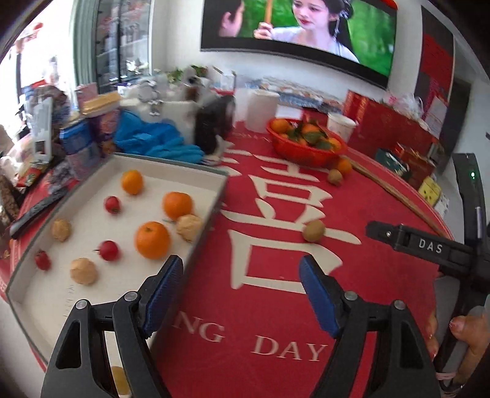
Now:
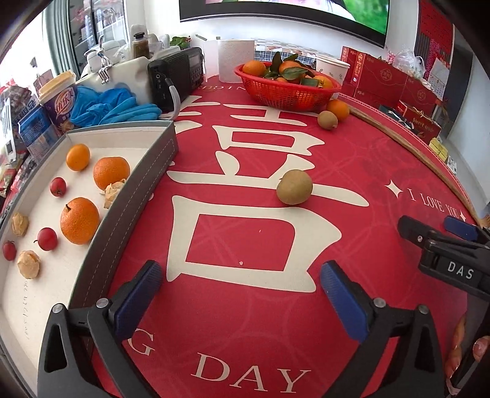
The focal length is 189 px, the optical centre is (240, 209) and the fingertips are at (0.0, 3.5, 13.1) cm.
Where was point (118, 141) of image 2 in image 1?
[176, 176]
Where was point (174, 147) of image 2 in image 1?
[225, 191]
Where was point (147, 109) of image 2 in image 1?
[194, 151]
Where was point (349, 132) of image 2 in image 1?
[351, 186]
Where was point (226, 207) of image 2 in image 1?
[269, 241]
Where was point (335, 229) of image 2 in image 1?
[338, 258]
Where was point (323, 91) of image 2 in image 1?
[334, 155]
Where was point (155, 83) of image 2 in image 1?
[199, 126]
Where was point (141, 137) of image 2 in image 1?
[200, 179]
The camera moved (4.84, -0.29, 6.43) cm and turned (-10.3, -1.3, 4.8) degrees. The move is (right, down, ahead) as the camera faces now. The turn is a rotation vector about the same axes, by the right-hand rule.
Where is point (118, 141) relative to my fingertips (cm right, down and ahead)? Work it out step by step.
Same point in image 1: (176, 176)
Lens distortion: too large to triangulate
Depth: about 18.3 cm
Right of the camera: about -14.8 cm
Down from the camera: about -8.3 cm
Offset = (right, down, depth) - fingertips = (-14.8, -8.3, 18.3) - (0.0, 3.5, 13.1) = (-14.8, -11.8, 5.2) cm
Would the fingertips close on that exact spot? no
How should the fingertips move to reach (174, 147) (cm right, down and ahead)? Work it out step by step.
Same point in image 1: (225, 191)
Lens distortion: too large to triangulate
Depth: about 17.3 cm
Right of the camera: about -6.6 cm
Down from the camera: about -6.2 cm
Offset = (right, down, depth) - fingertips = (-6.6, -6.2, 17.3) - (0.0, 3.5, 13.1) = (-6.6, -9.7, 4.2) cm
Would the fingertips close on that exact spot? no
